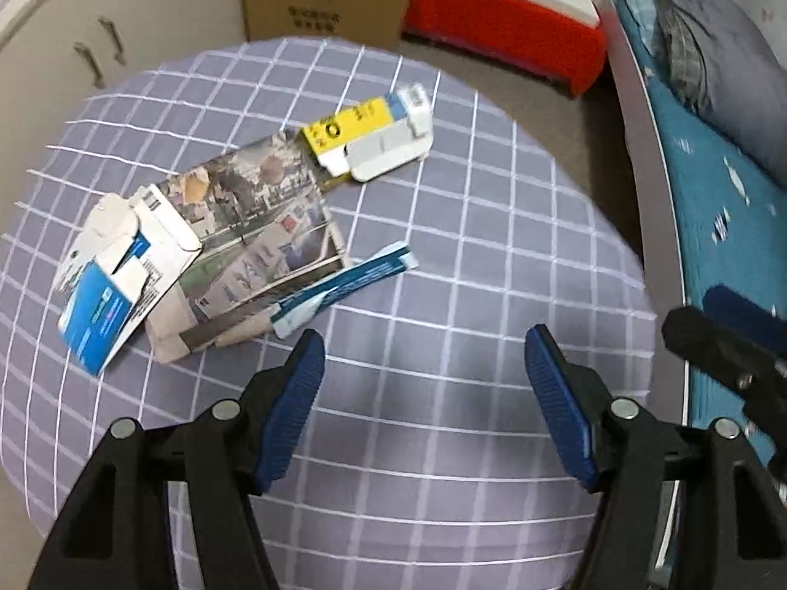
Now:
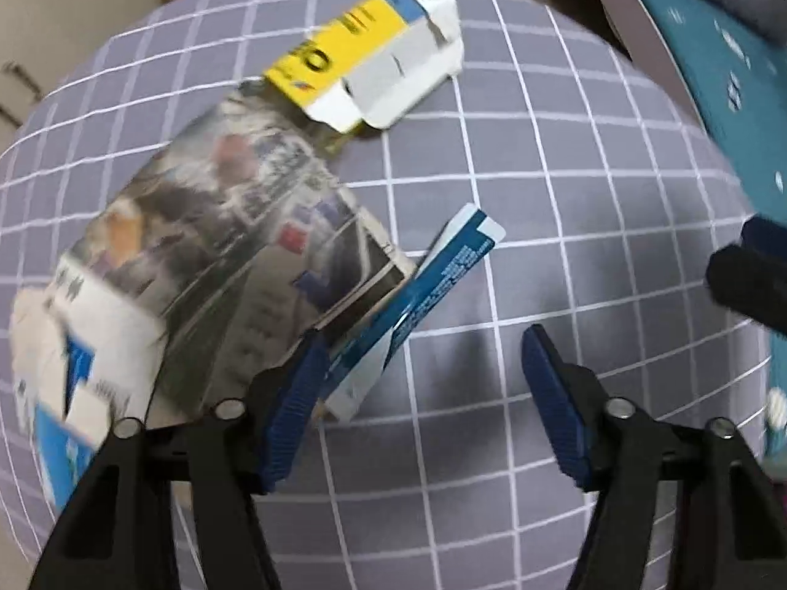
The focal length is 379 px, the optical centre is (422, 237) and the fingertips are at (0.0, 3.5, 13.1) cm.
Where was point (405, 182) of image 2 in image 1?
[366, 217]
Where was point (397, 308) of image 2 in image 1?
[332, 282]
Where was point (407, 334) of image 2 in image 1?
[333, 301]
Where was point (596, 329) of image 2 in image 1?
[462, 347]
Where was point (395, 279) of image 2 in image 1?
[337, 267]
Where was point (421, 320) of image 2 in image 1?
[346, 296]
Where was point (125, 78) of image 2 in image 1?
[210, 88]
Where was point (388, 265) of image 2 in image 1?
[335, 257]
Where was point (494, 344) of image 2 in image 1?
[390, 332]
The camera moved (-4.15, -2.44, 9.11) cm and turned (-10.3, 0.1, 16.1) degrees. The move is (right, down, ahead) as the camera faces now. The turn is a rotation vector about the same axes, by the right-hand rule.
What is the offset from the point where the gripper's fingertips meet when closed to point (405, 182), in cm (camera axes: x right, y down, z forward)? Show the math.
Match in image 1: (366, 217)
Lens distortion: small
Without the rotation = (366, 217) rotated by (10.3, -0.1, -16.1) degrees = (351, 165)
Shift in x = 351 - 405 = -54 px
Pixels from centre = 351 - 422 = -71 px
Depth = (focal length · move right - pixels from centre · move ahead) / shift = (379 · (-4.15) - (-71) · 9.11) / (-54) = (-1572.85 - (-646.81)) / (-54) = -926.04 / (-54) = 17.1 cm
Right of the camera = (x - centre x) · depth / focal length = (405 - 422) · 17.1 / 379 = -0.8 cm
Down from the camera = (y - centre y) · depth / focal length = (182 - 237) · 17.1 / 379 = -2.5 cm
Offset = (right, down, depth) - fingertips = (-0.8, -2.5, 17.1) - (0.0, 3.5, 13.1) = (-0.8, -6.0, 4.0) cm
Between the fingers? no
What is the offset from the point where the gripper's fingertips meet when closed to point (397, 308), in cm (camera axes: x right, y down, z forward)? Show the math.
Match in image 1: (332, 282)
Lens distortion: small
Without the rotation = (332, 282) rotated by (10.3, -0.1, -16.1) degrees = (339, 238)
Shift in y = 238 - 308 = -70 px
Pixels from centre = 238 - 237 = 1 px
Depth = (focal length · move down - pixels from centre · move ahead) / shift = (379 · (-2.44) - 1 · 9.11) / (-70) = (-924.76 - 9.11) / (-70) = -933.87 / (-70) = 13.3 cm
Right of the camera = (x - centre x) · depth / focal length = (397 - 422) · 13.3 / 379 = -0.9 cm
Down from the camera = (y - centre y) · depth / focal length = (308 - 237) · 13.3 / 379 = 2.5 cm
Offset = (right, down, depth) - fingertips = (-0.9, 2.5, 13.3) - (0.0, 3.5, 13.1) = (-0.9, -1.0, 0.2) cm
Between the fingers? maybe
